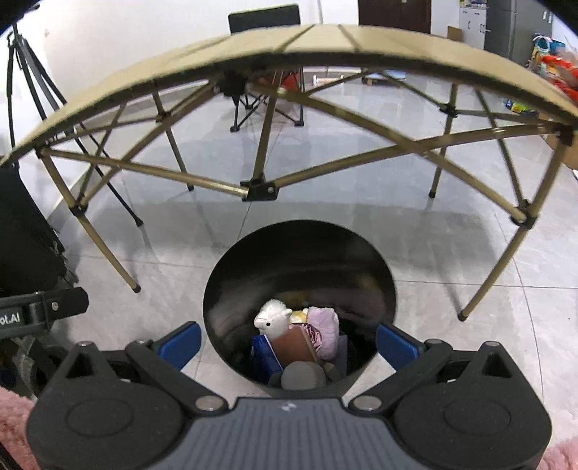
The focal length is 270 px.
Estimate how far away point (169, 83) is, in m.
0.174
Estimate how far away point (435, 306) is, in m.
0.548
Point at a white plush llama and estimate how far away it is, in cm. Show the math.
Position in the image: (271, 318)
Endpoints: (260, 334), (286, 306)
Apparent span = sqrt((286 - 260)^2 + (334 - 306)^2) = 38 px
True span ≈ 6.4 cm
Distance = focal length * true span / apparent span = 270 * 6.4 / 38 = 45.5 cm
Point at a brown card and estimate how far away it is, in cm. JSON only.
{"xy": [293, 345], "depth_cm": 41.3}
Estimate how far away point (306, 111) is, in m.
1.246
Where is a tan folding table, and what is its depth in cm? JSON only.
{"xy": [289, 47], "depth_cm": 16.0}
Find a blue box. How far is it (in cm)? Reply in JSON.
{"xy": [263, 355], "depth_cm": 41.0}
